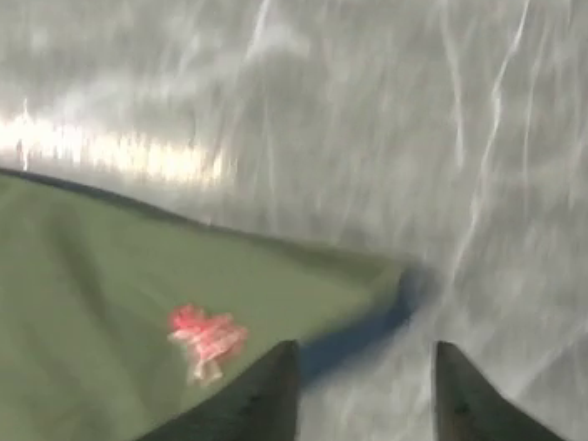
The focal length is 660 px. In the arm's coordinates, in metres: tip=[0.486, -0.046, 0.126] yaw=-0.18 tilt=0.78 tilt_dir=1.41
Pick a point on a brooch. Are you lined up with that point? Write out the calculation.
Brooch: pixel (204, 338)
Spot straight below the gripper: (383, 295)
Gap right in the picture ~ -0.070 m
Gap up in the picture ~ -0.016 m
Picture right, in the arm's axes = (cos(yaw), sin(yaw)) = (cos(-0.18), sin(-0.18)) = (0.984, -0.179)
Picture up, in the arm's axes = (-sin(yaw), cos(yaw)) = (0.179, 0.984)
Move = gap right * picture right + gap up * picture up = -0.070 * (0.984, -0.179) + (-0.016) * (0.179, 0.984) = (-0.072, -0.003) m
New position = tip + move = (0.486, -0.046) + (-0.072, -0.003) = (0.414, -0.049) m
Distance to move = sqrt((-0.072)**2 + (-0.003)**2) = 0.072 m
Lined up (within 0.02 m)? 0.072 >= 0.02, so no
